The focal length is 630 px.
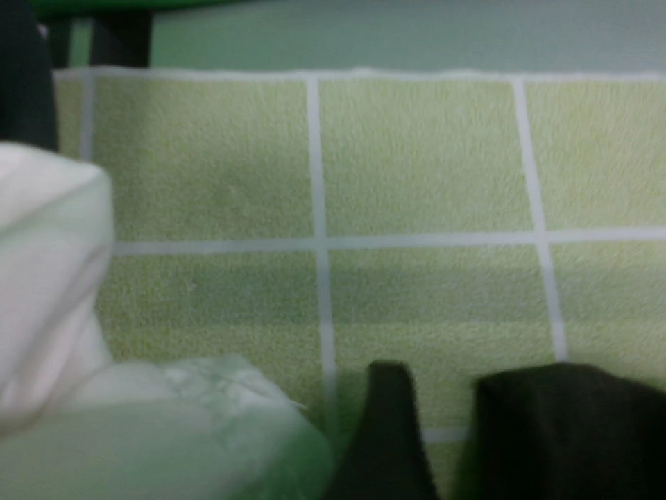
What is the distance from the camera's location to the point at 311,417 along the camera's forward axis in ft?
0.377

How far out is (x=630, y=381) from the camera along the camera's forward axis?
122 millimetres

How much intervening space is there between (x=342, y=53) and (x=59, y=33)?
0.059 metres

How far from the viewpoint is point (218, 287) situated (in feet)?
0.393

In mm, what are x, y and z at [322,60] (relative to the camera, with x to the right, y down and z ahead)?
(-2, -41, 135)

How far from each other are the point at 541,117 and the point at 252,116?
62mm

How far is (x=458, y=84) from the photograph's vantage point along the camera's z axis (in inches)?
5.35

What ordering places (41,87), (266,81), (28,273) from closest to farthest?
1. (28,273)
2. (41,87)
3. (266,81)

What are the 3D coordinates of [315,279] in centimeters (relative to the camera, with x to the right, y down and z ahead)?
(-0.3, 0.6, 12.2)

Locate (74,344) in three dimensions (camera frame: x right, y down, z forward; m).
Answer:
(-0.034, 0.013, 0.082)

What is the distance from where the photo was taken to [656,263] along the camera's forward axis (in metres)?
0.130

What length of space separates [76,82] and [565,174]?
10.3cm

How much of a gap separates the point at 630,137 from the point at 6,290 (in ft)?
0.411

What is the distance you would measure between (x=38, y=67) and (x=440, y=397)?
0.094 m

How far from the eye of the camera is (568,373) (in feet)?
0.391

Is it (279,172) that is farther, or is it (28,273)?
(279,172)

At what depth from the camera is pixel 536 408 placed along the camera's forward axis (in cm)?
11.4

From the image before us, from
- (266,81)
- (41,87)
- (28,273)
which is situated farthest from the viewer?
(266,81)

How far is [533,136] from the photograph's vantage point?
0.441 ft

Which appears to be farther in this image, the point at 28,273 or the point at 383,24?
the point at 383,24

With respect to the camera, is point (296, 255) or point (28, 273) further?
point (296, 255)

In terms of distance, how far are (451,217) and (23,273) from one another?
84mm

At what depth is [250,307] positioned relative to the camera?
11.9 centimetres
